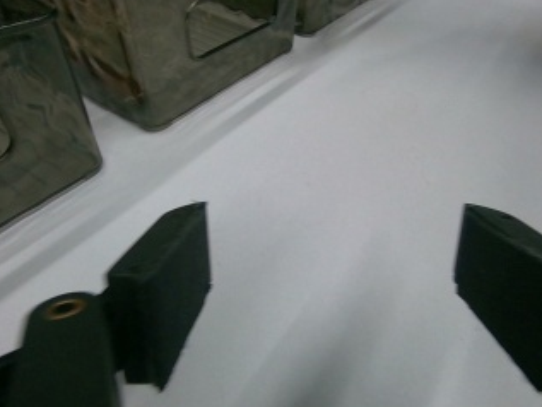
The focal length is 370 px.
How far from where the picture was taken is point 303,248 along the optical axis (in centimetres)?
17.3

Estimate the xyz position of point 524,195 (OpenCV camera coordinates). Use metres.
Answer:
(0.148, -0.005, 0.205)

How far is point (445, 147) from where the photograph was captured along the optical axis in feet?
0.754

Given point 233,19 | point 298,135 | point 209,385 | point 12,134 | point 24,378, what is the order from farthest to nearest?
point 233,19
point 298,135
point 12,134
point 209,385
point 24,378

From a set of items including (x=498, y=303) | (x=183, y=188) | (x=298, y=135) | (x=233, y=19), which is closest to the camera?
(x=498, y=303)

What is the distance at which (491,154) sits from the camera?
22.8 centimetres

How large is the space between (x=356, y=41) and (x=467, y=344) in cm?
26.6

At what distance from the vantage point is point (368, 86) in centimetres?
27.3

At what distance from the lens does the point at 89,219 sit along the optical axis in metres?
0.178

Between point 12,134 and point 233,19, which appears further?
point 233,19

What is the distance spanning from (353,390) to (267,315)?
4.3cm

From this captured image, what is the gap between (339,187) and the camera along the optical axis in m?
0.201

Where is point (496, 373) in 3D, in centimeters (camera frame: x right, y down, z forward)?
(8.9, 6.7, 13.8)

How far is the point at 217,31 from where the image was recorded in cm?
26.0

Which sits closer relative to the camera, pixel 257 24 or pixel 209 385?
pixel 209 385

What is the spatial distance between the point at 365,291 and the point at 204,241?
3.56 inches

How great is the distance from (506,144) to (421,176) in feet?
0.259

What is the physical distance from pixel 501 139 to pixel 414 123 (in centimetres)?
6.1

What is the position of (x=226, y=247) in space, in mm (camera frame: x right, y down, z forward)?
(-20, 20, 172)

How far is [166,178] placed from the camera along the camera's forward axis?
19.9cm

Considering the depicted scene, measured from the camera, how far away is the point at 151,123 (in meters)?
0.217

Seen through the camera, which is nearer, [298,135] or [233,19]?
[298,135]

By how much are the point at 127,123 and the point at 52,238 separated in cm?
8.4
